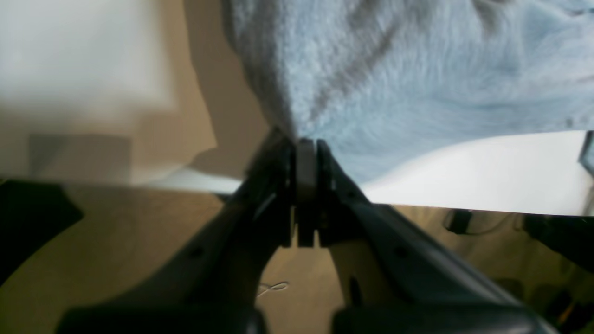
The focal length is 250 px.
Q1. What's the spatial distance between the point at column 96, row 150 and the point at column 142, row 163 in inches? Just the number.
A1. 1.0

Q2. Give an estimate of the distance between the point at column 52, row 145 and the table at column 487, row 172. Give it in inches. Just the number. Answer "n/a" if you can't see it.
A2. 12.7

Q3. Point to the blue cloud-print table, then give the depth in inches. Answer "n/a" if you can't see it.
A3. n/a

